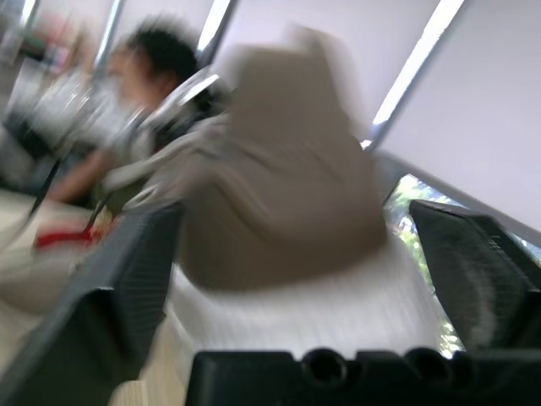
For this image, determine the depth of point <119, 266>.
About 6.7 cm.

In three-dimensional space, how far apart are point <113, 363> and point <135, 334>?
About 0.7 cm.

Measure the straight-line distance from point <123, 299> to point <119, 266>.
About 0.7 cm.

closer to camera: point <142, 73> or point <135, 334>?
Point <135, 334>.

